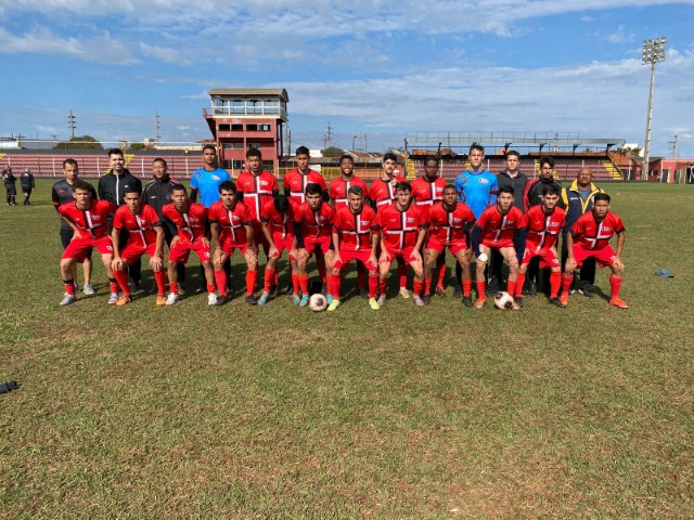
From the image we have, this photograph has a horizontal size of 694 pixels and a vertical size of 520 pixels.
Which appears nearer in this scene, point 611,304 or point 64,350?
point 64,350

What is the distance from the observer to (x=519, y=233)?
650 cm

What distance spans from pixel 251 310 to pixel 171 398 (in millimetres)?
2318

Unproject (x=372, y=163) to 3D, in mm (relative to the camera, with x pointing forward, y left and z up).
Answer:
(60812, -3409, 12983)

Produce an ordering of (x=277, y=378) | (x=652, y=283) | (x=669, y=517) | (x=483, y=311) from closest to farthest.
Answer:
(x=669, y=517) < (x=277, y=378) < (x=483, y=311) < (x=652, y=283)

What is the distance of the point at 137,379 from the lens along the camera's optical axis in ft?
12.8

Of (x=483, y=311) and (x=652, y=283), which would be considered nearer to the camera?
(x=483, y=311)

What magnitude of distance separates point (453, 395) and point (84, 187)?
5.34 metres

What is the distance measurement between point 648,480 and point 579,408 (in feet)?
2.63

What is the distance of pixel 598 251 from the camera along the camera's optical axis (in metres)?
6.29

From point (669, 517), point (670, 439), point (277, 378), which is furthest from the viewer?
point (277, 378)

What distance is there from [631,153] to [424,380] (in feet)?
263

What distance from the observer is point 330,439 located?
3074 mm

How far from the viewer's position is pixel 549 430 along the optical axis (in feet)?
10.4

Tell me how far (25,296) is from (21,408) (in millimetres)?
3555

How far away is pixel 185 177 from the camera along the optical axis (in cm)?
4725

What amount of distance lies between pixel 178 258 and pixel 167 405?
3186 millimetres

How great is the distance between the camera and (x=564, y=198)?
6.92 m

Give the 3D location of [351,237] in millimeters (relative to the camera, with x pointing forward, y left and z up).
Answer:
(6281, -67, 307)

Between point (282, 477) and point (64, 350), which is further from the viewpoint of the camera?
point (64, 350)

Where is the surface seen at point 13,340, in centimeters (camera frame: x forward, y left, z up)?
(469, 344, -83)

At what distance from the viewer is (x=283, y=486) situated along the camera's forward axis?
264 centimetres

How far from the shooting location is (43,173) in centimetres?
4950
